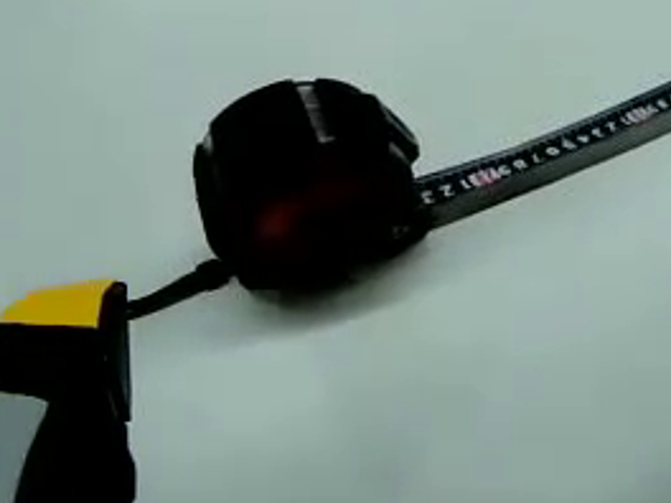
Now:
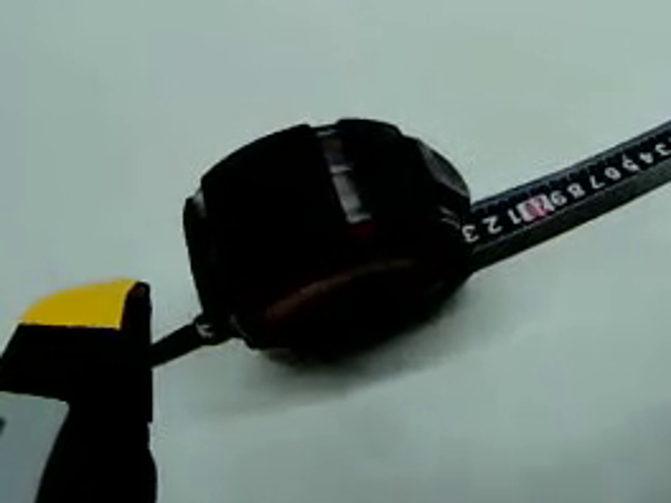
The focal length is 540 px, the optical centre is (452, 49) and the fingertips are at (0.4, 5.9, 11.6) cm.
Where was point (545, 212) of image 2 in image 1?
[493, 180]
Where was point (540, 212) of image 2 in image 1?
[488, 180]
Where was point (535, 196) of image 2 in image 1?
[484, 169]
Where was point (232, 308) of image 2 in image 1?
[229, 246]
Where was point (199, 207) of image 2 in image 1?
[207, 148]
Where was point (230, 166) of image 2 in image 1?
[232, 111]
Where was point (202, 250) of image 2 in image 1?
[209, 181]
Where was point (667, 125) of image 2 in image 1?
[602, 113]
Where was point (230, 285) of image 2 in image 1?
[230, 219]
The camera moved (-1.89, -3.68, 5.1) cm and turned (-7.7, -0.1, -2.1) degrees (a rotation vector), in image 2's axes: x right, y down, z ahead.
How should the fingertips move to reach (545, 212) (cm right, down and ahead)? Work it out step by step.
Same point in image 1: (493, 180)
Lens distortion: small
With the camera's turn undone = (493, 180) rotated by (7.7, 0.1, 2.1) degrees = (490, 107)
Shift in y = 107 − 212 = -105 px
Pixels from centre = 107 − 49 = 58 px
Depth = (focal length × move down − pixels from centre × move ahead) / shift = (540 × (-3.68) − 58 × 5.1) / (-105) = (-1987.2 − 295.8) / (-105) = -2283 / (-105) = 21.7 cm
Right of the camera ≈ 3.9 cm
Down from the camera ≈ 6.8 cm
From the fingertips = (right, down, depth) − fingertips = (3.9, 6.8, 21.7) − (0.4, 5.9, 11.6) = (3.5, 0.9, 10.1) cm
Would the fingertips close on that exact spot? no
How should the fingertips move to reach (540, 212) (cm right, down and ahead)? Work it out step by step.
Same point in image 1: (488, 180)
Lens distortion: small
With the camera's turn undone = (488, 180) rotated by (7.7, 0.1, 2.1) degrees = (485, 106)
Shift in y = 106 − 212 = -106 px
Pixels from centre = 106 − 49 = 57 px
Depth = (focal length × move down − pixels from centre × move ahead) / shift = (540 × (-3.68) − 57 × 5.1) / (-106) = (-1987.2 − 290.7) / (-106) = -2277.9 / (-106) = 21.5 cm
Right of the camera ≈ 3.6 cm
Down from the camera ≈ 6.7 cm
From the fingertips = (right, down, depth) − fingertips = (3.6, 6.7, 21.5) − (0.4, 5.9, 11.6) = (3.2, 0.8, 9.9) cm
Would the fingertips close on that exact spot? no
